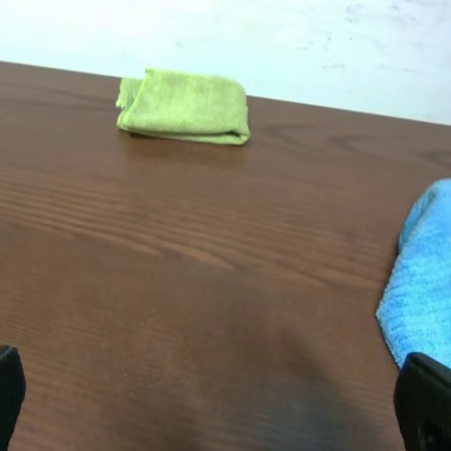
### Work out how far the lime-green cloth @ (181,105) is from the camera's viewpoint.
47.3 cm

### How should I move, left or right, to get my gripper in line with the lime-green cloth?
Left

